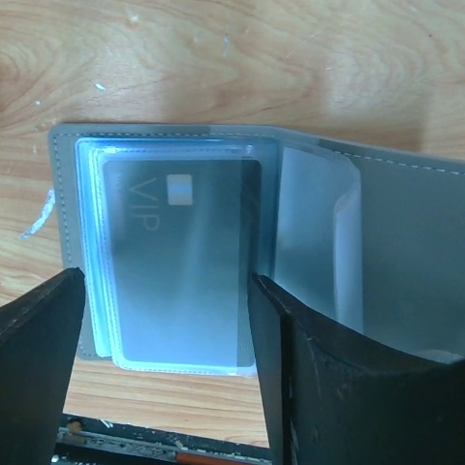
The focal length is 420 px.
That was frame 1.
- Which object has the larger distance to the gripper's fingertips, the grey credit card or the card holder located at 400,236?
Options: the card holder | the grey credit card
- the card holder
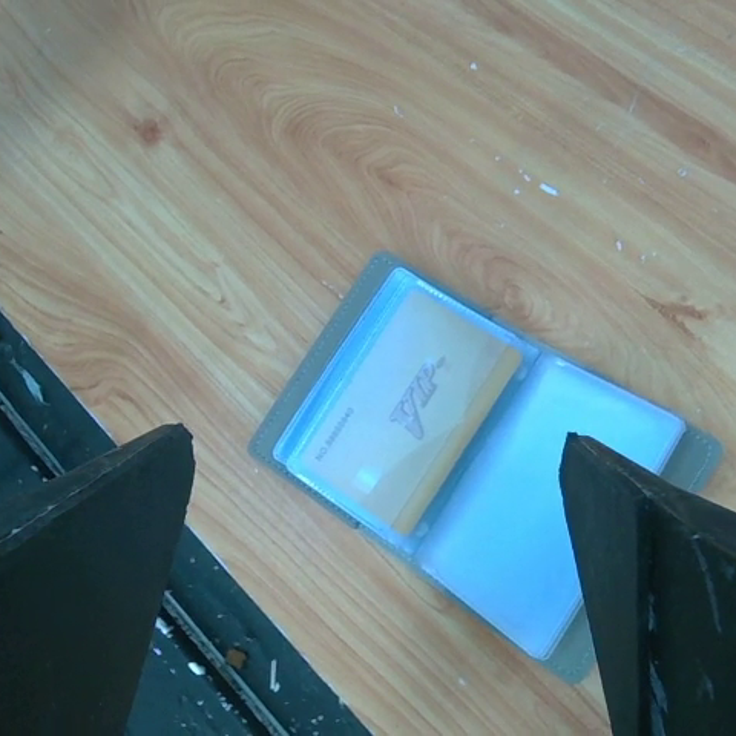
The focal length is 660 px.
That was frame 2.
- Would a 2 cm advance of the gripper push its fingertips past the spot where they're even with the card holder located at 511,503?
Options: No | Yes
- No
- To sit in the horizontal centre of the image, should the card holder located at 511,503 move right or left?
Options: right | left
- left
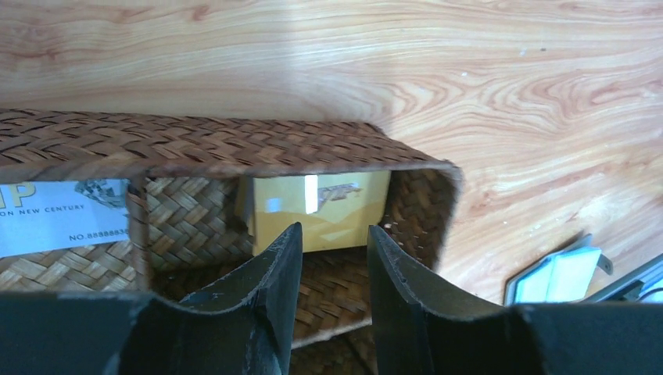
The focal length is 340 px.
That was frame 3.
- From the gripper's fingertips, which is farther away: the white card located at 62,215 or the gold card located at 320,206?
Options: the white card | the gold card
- the white card
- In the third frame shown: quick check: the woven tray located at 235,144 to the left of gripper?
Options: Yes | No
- Yes
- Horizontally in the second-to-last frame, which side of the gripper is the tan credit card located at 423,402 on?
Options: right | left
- right
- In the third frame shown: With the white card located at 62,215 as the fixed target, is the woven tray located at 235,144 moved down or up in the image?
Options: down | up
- down
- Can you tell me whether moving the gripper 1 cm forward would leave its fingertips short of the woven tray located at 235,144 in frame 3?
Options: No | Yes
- Yes
